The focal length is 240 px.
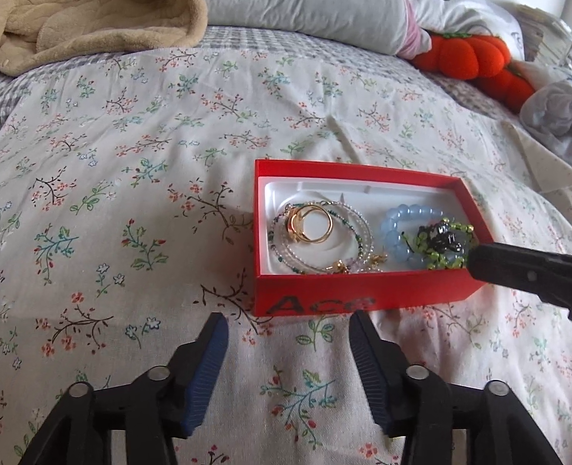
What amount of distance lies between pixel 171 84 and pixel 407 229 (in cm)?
37.0

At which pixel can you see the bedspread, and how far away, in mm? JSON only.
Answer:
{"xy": [136, 143], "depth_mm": 271}

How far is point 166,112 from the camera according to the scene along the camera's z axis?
1.106 feet

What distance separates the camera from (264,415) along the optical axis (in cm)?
14.0

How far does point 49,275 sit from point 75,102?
0.338m

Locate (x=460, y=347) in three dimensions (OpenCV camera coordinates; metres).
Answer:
(0.133, 0.087, 0.174)

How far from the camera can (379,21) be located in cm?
52.0

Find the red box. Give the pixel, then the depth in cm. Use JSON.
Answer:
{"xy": [351, 295], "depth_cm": 16.6}

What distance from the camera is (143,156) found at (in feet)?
0.824

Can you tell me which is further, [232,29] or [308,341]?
[232,29]

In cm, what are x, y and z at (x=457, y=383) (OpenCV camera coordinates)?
(12.3, 10.8, 15.5)

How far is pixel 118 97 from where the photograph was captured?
340mm

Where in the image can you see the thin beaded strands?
(357,246)

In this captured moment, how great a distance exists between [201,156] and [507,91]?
88.9 cm

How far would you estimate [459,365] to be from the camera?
164mm

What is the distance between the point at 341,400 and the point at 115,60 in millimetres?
523

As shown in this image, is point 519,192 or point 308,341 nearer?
point 308,341

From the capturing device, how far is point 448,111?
426mm

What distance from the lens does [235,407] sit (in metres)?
0.140

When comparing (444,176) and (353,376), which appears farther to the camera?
(444,176)
